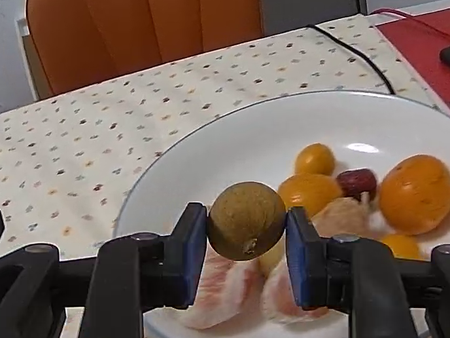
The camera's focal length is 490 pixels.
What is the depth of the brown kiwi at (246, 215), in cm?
13.4
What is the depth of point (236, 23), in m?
0.92
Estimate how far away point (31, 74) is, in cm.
182.1
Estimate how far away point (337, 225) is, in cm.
23.1
